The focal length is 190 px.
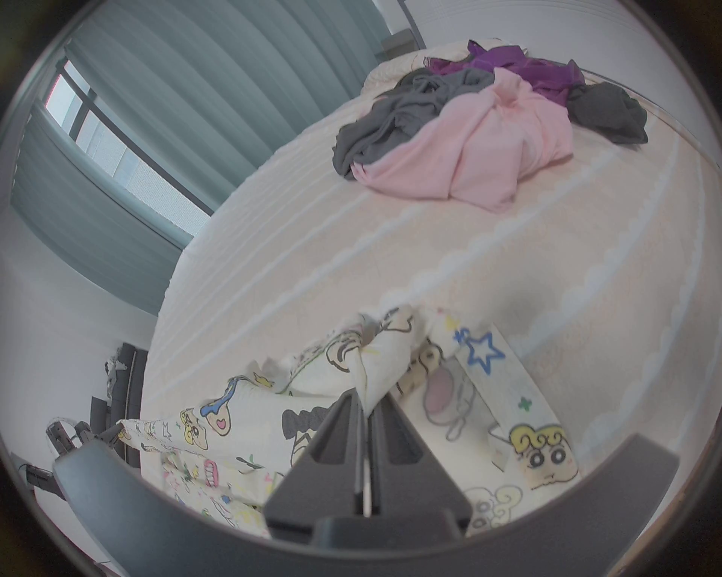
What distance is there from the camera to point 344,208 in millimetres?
249

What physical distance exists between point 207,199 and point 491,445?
6.055 feet

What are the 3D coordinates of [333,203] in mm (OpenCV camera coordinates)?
(-38, -125, 269)

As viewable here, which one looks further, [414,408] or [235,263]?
[235,263]

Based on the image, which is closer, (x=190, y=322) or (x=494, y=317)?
(x=494, y=317)

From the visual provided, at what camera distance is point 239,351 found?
222 mm

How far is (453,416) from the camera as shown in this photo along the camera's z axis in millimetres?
101

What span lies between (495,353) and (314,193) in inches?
13.59

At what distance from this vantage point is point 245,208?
0.546 m

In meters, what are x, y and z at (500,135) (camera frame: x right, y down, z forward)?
(0.123, -0.134, 0.118)

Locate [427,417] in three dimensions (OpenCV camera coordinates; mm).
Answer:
(43, 83, 107)

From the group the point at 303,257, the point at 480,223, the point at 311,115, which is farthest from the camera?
the point at 311,115

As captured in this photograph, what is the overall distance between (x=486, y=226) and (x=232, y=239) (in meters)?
0.551

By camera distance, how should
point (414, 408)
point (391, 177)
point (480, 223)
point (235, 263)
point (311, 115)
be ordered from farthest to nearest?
point (311, 115)
point (235, 263)
point (391, 177)
point (480, 223)
point (414, 408)

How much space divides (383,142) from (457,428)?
0.962 feet

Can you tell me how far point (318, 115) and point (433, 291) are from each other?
1.532 metres

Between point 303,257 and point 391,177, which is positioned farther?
point 303,257

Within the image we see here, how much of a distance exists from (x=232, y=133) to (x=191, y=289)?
3.865 ft

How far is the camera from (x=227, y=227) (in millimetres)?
564

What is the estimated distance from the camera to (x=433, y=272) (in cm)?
15.0

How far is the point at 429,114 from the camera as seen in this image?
0.165 m

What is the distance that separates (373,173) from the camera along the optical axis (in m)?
0.201

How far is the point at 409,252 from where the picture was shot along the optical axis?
16.9 cm
